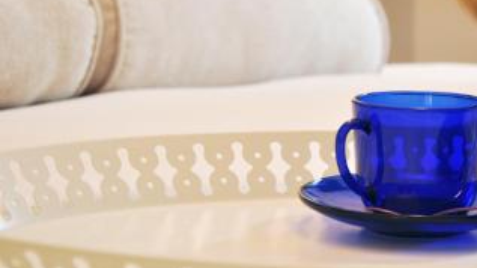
Measured from the camera, the cup handle at [343, 157] is 1.081 m away.
Along the camera's viewing axis, the spot at pixel [444, 130] is 1.061 m out.
Straight-line distance, the cup handle at [343, 157] to the blue glass saucer at [413, 226]: 0.079 m.
In camera coordinates, the blue glass saucer at [413, 226] has a depth of 1.024 m.
The spot at pixel [468, 127] lies at a distance from the spot at pixel [318, 169] of about 0.217 m.
The spot at pixel [318, 169] sits 1.260 m from the camera.
Looking through the camera, the spot at pixel [468, 127] is about 1.070 m away.
The distance between the camera and the spot at pixel [405, 201] comes out to 1.057 m.
